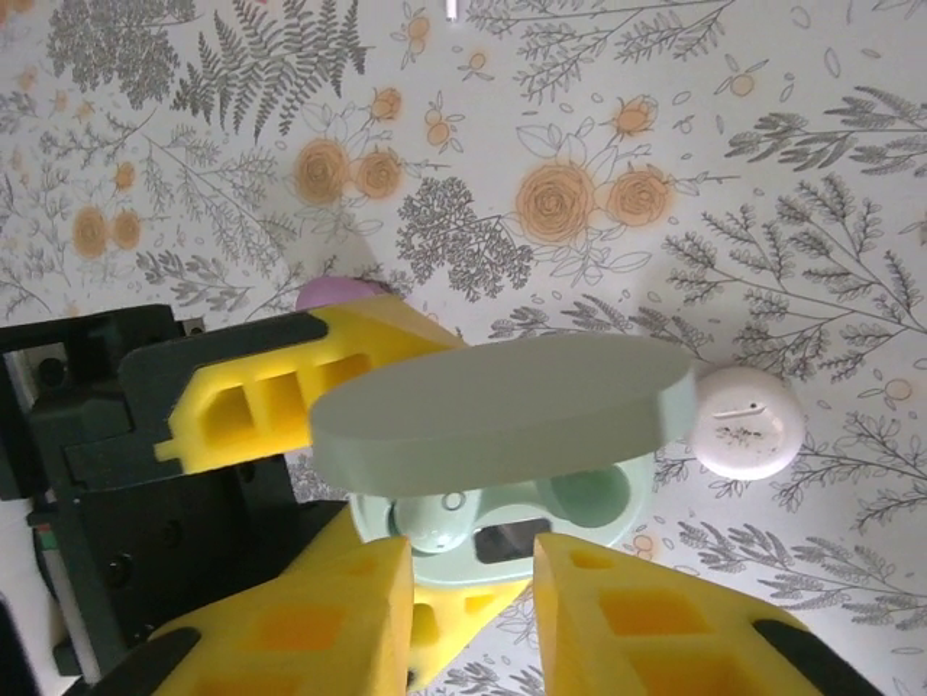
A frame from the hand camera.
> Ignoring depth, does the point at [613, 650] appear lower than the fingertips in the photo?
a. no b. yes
b
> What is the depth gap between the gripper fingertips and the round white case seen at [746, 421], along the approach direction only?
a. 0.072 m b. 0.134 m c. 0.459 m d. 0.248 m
b
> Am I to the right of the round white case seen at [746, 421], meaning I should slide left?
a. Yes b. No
b
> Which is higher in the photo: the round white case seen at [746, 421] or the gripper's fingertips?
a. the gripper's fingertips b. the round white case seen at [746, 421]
b
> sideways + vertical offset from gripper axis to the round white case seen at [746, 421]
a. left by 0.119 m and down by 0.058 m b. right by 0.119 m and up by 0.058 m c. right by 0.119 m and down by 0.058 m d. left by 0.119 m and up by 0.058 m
c
